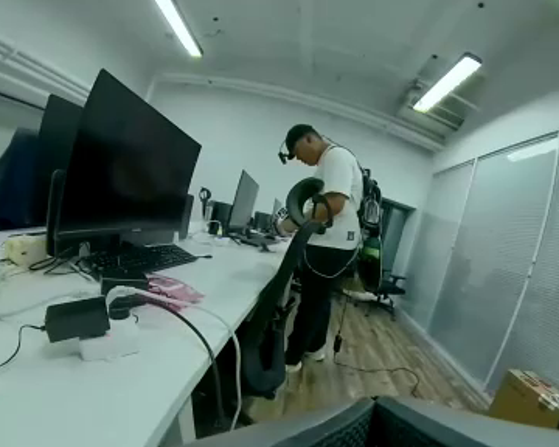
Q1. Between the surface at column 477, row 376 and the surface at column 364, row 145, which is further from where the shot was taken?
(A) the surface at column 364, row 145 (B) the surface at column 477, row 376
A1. A

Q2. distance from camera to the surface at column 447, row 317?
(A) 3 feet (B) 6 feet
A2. B

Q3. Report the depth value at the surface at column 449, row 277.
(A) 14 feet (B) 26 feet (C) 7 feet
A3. C

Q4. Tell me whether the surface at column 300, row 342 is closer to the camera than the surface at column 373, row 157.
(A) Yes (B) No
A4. A

